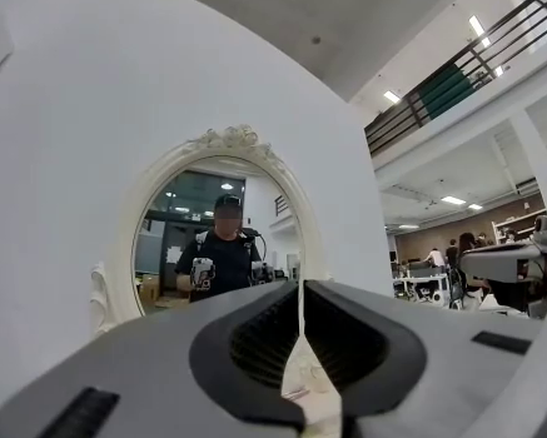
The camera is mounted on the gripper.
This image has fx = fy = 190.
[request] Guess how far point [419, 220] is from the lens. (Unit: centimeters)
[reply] 536.2 centimetres.
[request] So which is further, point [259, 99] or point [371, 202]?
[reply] Point [371, 202] sits farther back.
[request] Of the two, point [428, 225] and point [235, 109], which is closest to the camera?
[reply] That would be point [235, 109].
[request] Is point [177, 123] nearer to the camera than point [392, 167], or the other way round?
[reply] Point [177, 123] is closer.
